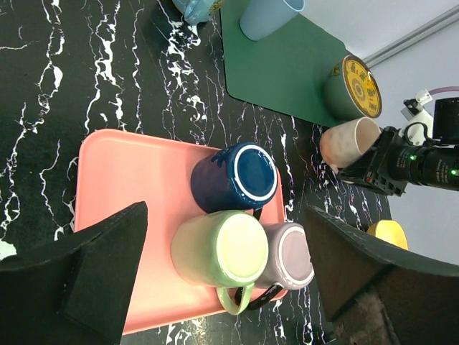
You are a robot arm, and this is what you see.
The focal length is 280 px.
What about the blue mug at (x=234, y=179), within 10 cm of the jaw tips?
Answer: No.
How far from the camera would you say the green mug at (x=219, y=249) is? Roughly is fine.
Answer: 28 cm.
Sideways adjustment for the pink tray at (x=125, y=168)? Roughly is fine.
Answer: Left 12 cm.
My fingers vs the green mug at (x=219, y=249): how far apart, left to right? Roughly is fine.
Answer: Left 1 cm.
How far ahead of the fingertips, along the gripper's axis, is the pink tray? Roughly is fine.
Answer: 14 cm.
How far away from the fingertips is the green handle? Roughly is fine.
Answer: 24 cm.
